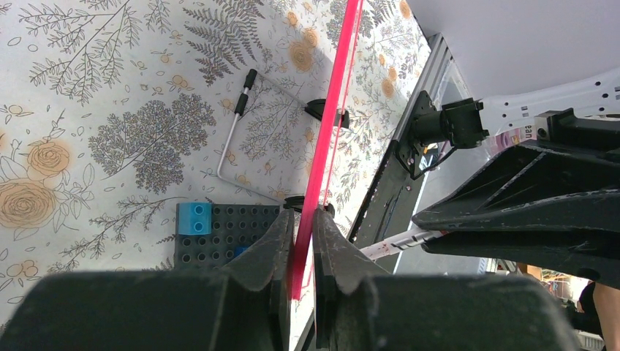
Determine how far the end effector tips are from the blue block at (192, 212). About 20.1 centimeters
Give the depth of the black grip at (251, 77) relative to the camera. About 39.7 centimeters
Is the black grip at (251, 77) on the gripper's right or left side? Left
